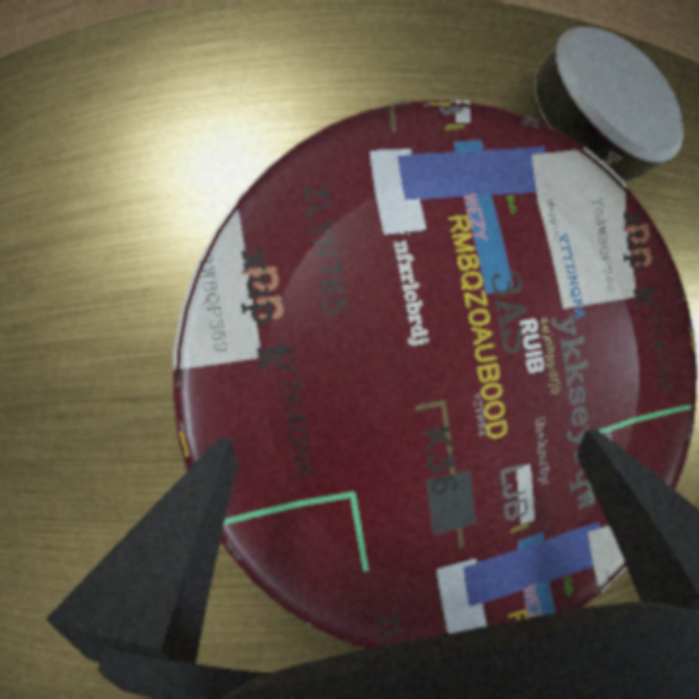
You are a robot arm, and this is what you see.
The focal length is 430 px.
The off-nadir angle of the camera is 6 degrees.
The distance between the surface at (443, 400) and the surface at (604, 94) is 16.6 cm.
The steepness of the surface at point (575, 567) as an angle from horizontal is 21 degrees.
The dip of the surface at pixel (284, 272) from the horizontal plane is 15 degrees.
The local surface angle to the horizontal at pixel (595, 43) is 0 degrees.
